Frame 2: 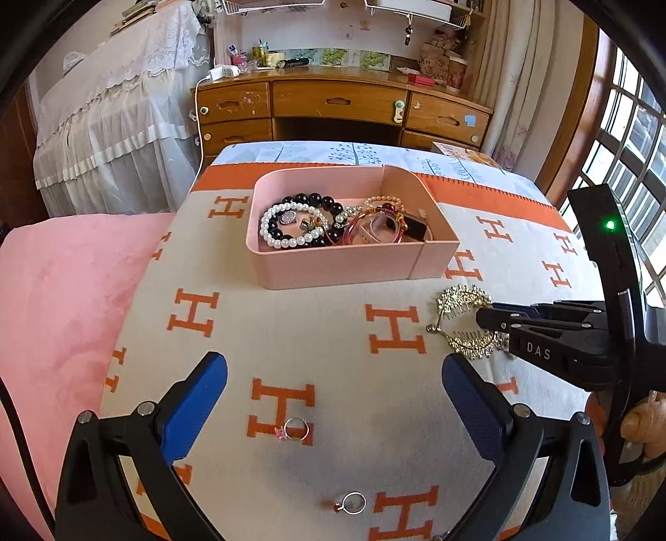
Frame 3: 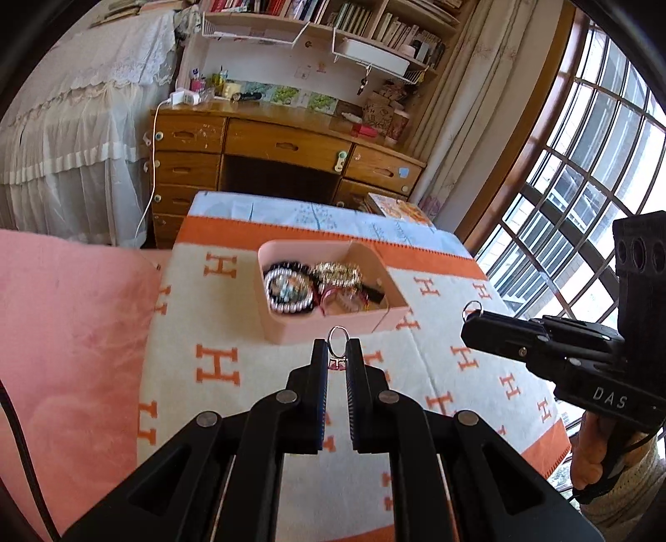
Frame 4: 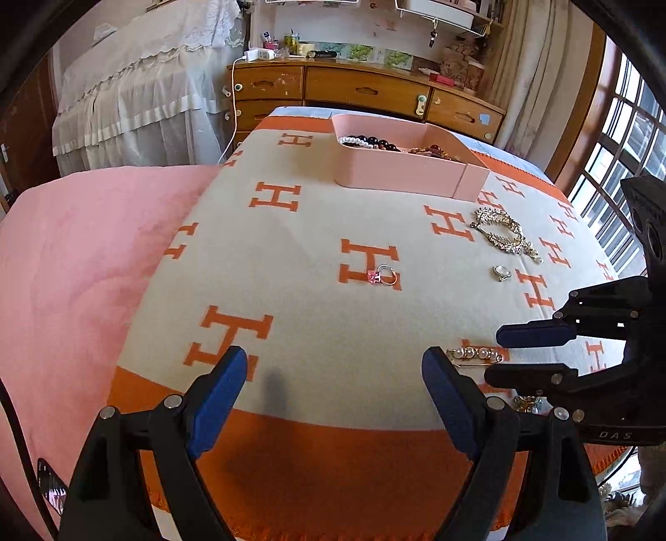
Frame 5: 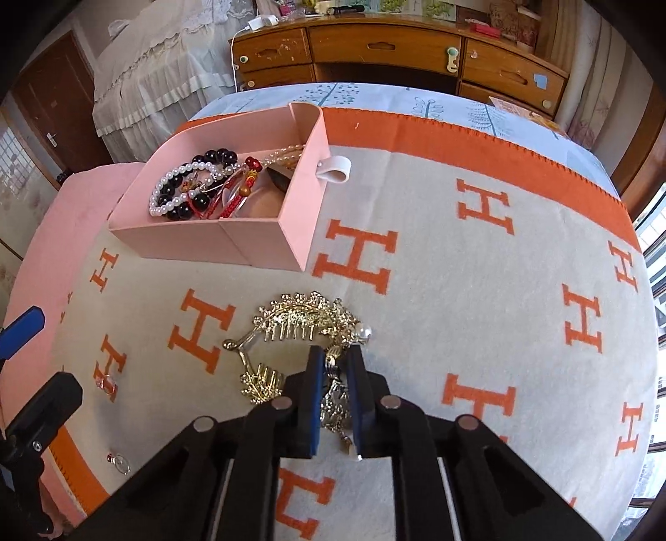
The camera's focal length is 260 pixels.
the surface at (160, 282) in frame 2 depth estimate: 218 mm
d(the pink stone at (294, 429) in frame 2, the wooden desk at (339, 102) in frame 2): 962 mm
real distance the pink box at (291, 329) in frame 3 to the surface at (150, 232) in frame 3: 1246 mm
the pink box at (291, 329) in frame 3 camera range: 261 mm
